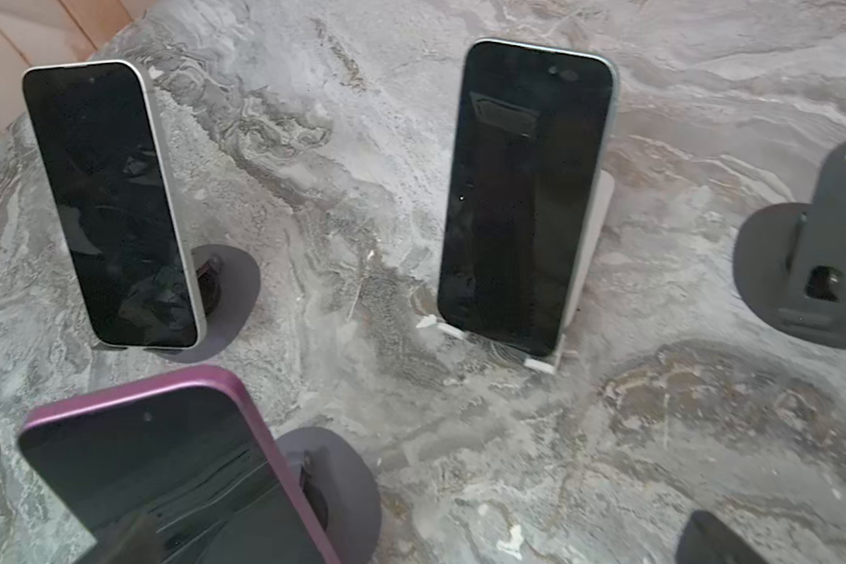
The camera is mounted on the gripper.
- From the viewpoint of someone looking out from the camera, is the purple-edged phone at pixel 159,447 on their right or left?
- left
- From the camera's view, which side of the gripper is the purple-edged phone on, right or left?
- left
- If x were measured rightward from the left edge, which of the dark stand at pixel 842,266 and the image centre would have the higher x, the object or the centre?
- the object
